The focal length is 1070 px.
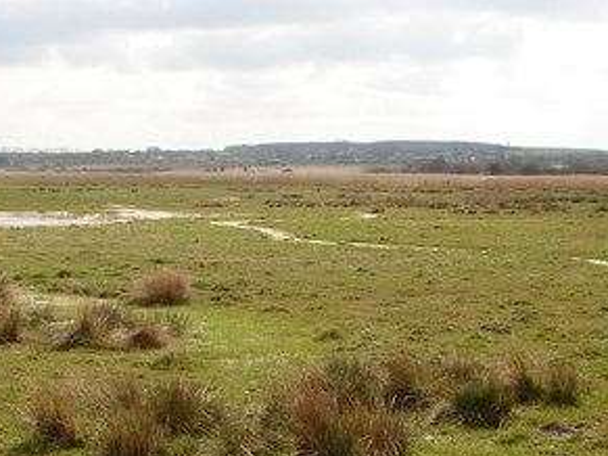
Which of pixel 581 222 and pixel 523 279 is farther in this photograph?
pixel 581 222

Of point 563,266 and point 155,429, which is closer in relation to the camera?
point 155,429

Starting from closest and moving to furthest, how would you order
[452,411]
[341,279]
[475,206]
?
[452,411]
[341,279]
[475,206]

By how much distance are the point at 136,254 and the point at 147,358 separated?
2186cm

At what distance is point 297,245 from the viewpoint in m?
46.3

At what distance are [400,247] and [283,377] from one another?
28038mm

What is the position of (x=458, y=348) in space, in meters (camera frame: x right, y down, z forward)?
(3.22, 2.53, 22.65)

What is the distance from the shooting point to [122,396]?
50.0 feet

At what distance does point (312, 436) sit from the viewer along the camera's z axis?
44.5 ft

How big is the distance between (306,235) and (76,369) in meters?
34.2

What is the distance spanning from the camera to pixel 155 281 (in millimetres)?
30144

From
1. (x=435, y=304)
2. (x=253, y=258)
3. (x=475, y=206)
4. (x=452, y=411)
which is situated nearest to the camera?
(x=452, y=411)

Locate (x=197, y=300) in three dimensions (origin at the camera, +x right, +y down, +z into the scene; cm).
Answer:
(-304, 206, 3019)

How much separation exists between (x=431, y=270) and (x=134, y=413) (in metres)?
23.6

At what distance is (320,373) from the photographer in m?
16.3

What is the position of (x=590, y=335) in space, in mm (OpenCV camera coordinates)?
(6333, 2412, 24296)

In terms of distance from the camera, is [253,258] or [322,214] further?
[322,214]

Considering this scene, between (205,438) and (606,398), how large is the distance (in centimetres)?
741

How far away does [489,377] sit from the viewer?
1734cm

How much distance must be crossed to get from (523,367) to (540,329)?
7.42m

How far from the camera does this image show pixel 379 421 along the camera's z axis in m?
14.0

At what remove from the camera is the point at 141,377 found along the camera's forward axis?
18671mm

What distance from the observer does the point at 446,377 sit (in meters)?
17.8
